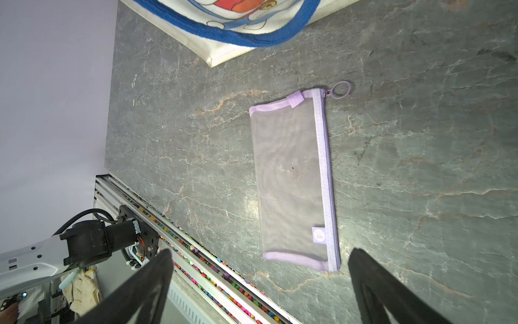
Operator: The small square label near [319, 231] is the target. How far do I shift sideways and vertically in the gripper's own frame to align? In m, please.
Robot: 0.079 meters to the right; 0.103 meters down.
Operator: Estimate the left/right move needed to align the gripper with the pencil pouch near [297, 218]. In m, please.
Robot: 0.053 meters to the right.
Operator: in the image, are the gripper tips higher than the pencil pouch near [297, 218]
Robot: No.
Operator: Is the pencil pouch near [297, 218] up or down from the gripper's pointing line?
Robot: Down.
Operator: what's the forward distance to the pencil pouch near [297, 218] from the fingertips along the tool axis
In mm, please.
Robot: 135 millimeters.
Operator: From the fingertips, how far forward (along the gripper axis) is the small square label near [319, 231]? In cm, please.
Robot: 11.6 centimeters.
